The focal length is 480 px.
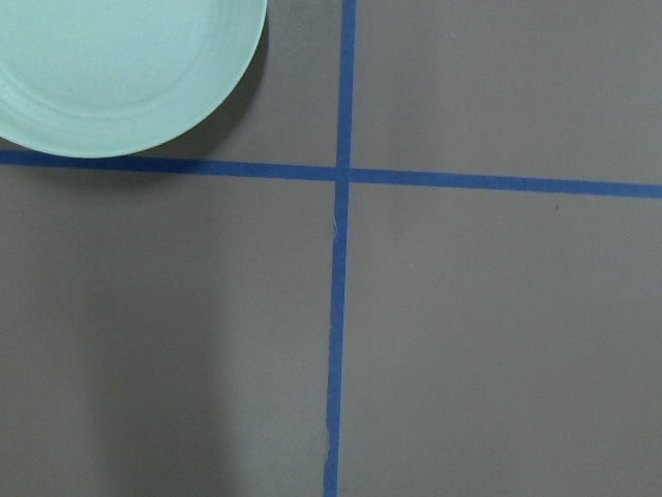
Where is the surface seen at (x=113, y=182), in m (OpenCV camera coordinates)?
(-0.151, -0.044, 0.331)

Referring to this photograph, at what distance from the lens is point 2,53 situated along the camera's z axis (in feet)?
1.013

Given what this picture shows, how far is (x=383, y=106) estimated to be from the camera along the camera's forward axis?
348mm

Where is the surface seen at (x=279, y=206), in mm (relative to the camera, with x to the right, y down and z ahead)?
(-37, -29, 344)

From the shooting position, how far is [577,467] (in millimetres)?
374

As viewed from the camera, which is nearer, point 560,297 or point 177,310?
point 177,310

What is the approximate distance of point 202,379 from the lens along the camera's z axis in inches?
13.50

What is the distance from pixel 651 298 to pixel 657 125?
135 millimetres

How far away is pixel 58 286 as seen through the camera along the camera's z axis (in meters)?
0.330

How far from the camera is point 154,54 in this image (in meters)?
0.323

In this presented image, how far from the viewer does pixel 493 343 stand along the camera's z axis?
364 mm

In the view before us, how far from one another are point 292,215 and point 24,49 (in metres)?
0.206

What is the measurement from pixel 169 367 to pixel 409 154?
231mm

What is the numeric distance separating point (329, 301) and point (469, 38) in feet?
0.721

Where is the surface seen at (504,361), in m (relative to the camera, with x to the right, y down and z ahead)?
(0.132, 0.088, 0.365)

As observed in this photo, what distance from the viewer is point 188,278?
0.339 metres

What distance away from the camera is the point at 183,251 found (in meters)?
0.338

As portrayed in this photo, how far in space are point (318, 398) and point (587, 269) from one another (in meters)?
0.229

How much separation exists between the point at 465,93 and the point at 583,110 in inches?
3.70

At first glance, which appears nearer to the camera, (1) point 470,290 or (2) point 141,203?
(2) point 141,203
